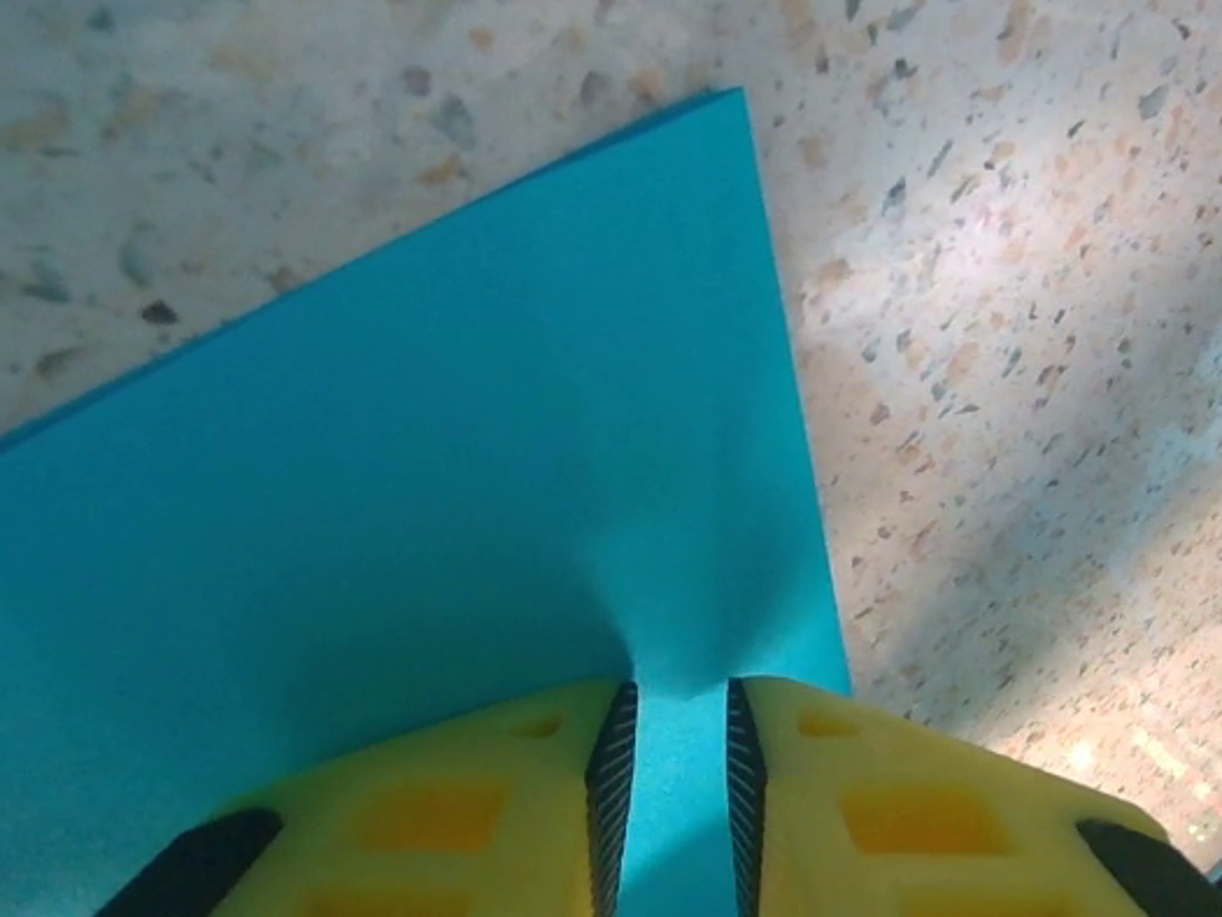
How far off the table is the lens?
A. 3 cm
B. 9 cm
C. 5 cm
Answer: C.
